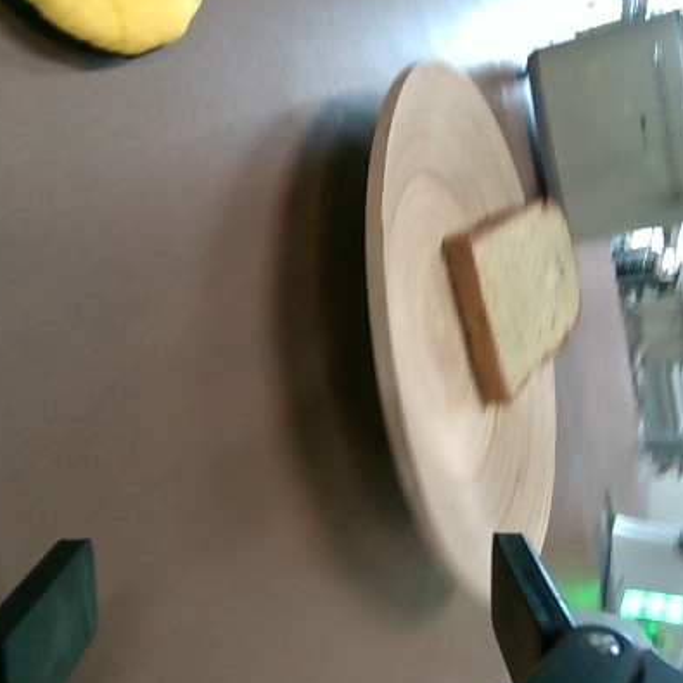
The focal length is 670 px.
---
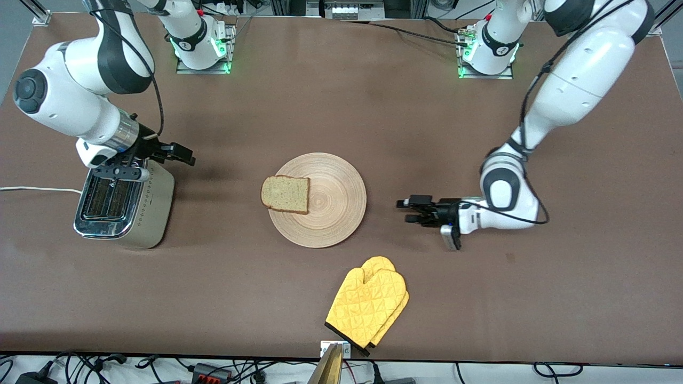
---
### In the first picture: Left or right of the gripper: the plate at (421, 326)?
right

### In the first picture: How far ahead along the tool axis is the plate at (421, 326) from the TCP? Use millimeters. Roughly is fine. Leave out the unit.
217

